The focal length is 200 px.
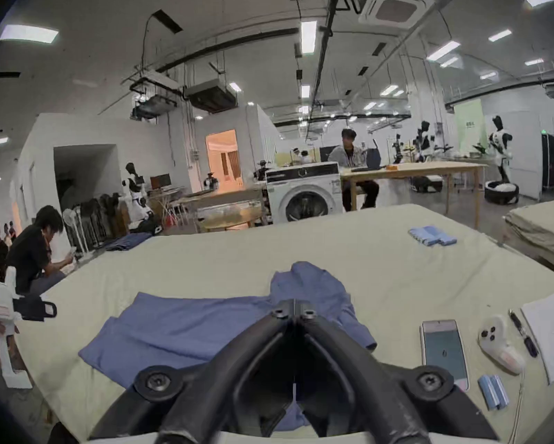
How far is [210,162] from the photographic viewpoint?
6.44 metres

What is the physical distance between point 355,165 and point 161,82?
456.6cm

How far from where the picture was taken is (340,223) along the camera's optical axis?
923 millimetres

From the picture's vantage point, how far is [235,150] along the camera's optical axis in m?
6.47

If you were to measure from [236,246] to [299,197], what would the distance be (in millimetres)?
849

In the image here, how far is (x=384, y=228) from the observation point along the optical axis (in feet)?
2.48

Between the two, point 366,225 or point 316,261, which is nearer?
point 316,261

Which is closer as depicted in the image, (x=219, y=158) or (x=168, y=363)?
(x=168, y=363)

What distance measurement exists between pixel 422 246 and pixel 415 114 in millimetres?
6844

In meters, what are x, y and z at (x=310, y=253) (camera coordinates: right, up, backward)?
(0.116, -0.111, -0.680)

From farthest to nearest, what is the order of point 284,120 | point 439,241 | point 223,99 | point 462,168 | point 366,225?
point 284,120, point 223,99, point 462,168, point 366,225, point 439,241

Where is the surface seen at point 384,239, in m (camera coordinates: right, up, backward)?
(0.396, -0.068, -0.657)

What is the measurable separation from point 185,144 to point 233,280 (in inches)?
250.20

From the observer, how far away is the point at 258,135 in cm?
606.8

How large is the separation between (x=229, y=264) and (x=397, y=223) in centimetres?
73.3

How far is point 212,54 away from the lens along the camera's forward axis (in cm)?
492.9

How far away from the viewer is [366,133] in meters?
7.47

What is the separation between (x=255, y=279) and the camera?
22.79 inches

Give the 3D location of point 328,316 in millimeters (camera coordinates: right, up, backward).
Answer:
(104, -199, -371)

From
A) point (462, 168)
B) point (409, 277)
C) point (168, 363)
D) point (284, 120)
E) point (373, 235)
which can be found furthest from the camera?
point (284, 120)

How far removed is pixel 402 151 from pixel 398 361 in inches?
272.56

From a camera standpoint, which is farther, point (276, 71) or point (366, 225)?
point (276, 71)

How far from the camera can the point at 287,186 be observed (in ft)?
5.00
